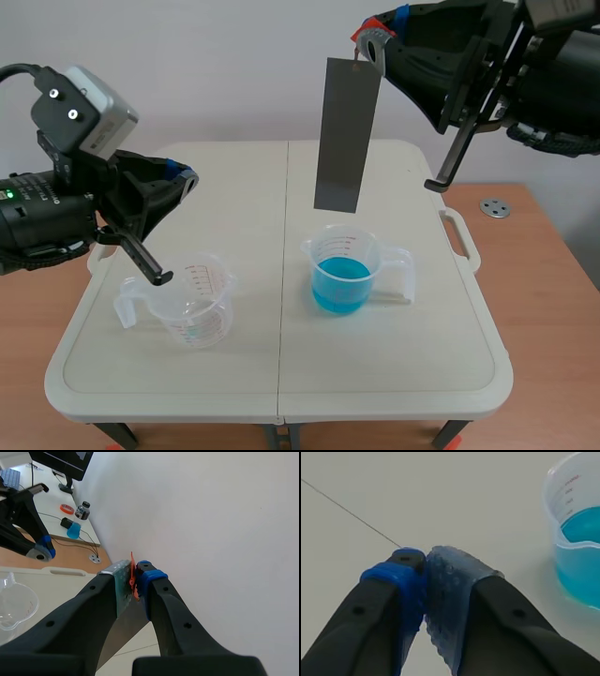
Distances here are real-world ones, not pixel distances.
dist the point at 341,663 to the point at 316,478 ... 44 cm.
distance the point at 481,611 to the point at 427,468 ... 38 cm.
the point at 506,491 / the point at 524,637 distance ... 35 cm.
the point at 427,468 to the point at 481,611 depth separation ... 36 cm.
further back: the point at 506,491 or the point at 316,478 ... The point at 316,478.
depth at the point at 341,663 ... 7 cm.
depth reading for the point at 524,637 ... 7 cm.
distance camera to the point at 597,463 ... 31 cm.
